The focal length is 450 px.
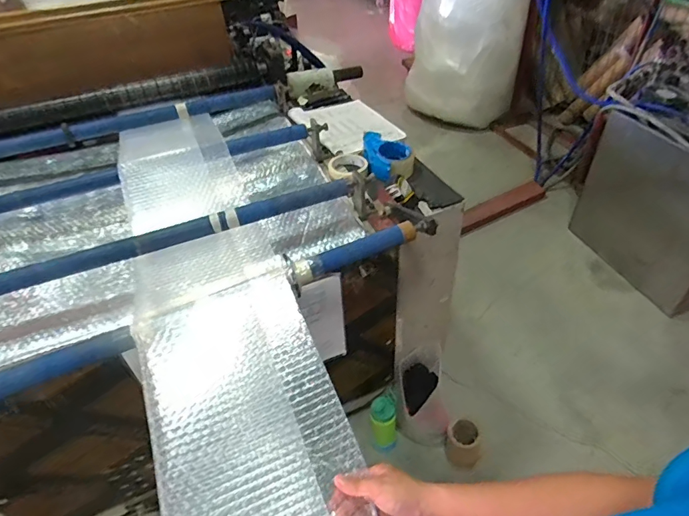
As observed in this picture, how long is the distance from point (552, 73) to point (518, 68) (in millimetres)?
188

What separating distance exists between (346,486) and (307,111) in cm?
106.0

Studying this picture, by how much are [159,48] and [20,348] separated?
0.939m

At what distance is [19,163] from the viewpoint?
1.188 meters

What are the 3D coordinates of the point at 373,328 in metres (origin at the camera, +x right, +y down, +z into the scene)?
(0.074, 0.181, 1.143)

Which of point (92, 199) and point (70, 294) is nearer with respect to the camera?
point (70, 294)

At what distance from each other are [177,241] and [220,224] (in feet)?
0.268

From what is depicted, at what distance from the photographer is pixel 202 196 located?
931mm

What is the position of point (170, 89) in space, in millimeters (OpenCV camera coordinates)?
(-493, -479, 1293)

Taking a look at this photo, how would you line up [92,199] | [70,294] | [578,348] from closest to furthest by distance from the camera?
1. [70,294]
2. [92,199]
3. [578,348]

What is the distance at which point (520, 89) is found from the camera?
260.4 centimetres

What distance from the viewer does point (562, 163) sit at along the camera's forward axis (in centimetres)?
227.7

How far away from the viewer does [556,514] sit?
402mm

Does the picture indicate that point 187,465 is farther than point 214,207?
No

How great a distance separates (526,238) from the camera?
1.942 meters

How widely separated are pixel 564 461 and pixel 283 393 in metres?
1.153

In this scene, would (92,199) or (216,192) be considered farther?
(92,199)

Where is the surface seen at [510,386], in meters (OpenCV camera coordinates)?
(0.577, 0.448, 1.535)

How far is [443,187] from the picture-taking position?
1.045 metres

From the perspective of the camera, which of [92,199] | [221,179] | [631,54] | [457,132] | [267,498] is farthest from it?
[457,132]

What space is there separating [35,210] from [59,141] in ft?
0.852

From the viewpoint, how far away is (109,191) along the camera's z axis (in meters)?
1.107

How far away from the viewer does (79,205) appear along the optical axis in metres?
1.078
